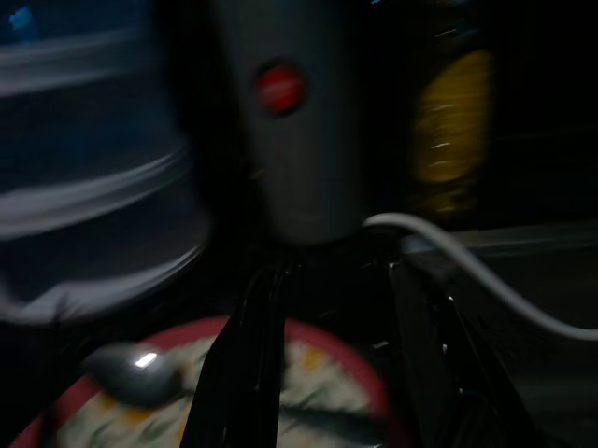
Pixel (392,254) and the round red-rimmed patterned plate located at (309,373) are 18.8 cm apart.
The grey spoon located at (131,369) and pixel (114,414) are 2.6 cm apart.
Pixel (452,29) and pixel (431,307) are 36.9 cm apart.
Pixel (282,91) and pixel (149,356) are 23.7 cm apart.
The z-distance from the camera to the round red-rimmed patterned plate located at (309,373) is 22.6 cm.
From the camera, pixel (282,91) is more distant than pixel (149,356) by 9.3 cm.
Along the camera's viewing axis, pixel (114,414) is 22.2 cm out.
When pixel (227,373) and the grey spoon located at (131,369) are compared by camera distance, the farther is the grey spoon located at (131,369).
